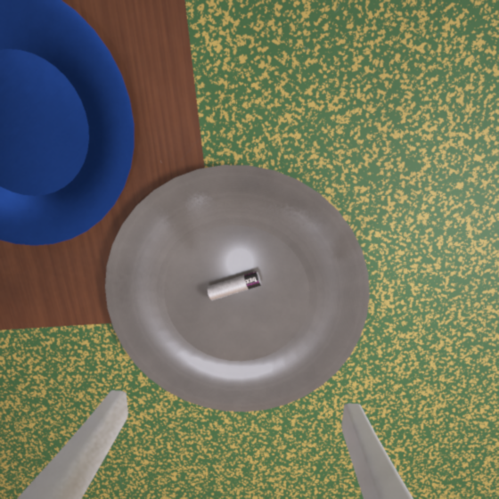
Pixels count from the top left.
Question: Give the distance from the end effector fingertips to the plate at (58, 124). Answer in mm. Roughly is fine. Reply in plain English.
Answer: Looks like 270 millimetres.

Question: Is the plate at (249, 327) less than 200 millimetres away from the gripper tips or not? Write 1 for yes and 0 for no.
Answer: 1

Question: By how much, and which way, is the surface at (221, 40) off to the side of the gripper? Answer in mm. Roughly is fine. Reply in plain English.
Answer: Roughly 23 millimetres to the left.

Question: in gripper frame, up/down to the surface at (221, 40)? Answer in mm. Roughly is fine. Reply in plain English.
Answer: Offset is 214 millimetres up.

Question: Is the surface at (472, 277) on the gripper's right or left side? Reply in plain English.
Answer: From what I can see, right.

